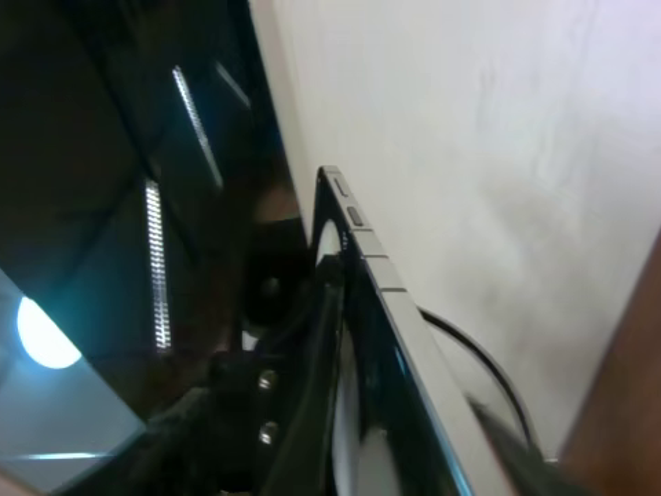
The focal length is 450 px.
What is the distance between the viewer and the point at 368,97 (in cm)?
39.5

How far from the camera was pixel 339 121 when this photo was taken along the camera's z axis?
413 mm

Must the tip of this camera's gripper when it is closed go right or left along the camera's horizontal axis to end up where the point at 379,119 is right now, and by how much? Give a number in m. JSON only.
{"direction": "right", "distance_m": 0.044}

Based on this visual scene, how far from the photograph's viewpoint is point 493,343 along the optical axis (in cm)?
62.9

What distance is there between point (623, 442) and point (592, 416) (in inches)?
3.47

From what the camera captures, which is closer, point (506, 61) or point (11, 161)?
point (506, 61)

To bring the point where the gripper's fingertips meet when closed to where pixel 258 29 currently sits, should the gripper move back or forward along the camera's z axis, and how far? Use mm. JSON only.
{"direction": "forward", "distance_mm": 269}

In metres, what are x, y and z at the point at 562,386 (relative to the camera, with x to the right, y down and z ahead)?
(0.363, 0.216, 0.692)

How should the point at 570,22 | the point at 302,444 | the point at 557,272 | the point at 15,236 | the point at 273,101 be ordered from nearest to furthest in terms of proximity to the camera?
1. the point at 302,444
2. the point at 570,22
3. the point at 273,101
4. the point at 557,272
5. the point at 15,236

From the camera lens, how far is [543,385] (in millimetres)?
693

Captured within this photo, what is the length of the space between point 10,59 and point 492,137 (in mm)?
482

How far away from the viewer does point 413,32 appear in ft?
1.168

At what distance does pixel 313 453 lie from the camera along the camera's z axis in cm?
6.6

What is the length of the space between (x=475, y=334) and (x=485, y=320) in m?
0.031

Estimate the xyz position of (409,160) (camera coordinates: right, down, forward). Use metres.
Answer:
(0.078, -0.086, 0.437)

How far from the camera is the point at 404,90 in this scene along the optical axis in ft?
1.278

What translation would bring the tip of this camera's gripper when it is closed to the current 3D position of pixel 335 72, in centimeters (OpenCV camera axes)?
(0.4, -18.5, 28.6)

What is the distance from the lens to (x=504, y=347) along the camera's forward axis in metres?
0.635

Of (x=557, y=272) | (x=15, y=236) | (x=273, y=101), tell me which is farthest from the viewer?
(x=15, y=236)

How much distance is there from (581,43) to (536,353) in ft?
1.427

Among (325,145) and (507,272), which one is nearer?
(325,145)

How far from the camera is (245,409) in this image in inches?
6.64

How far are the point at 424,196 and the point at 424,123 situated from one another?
83 mm

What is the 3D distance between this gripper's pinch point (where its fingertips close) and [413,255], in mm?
439

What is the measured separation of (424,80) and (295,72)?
111 millimetres

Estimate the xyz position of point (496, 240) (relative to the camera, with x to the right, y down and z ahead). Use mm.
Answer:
(187, -9, 501)

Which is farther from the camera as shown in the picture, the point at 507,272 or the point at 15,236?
the point at 15,236
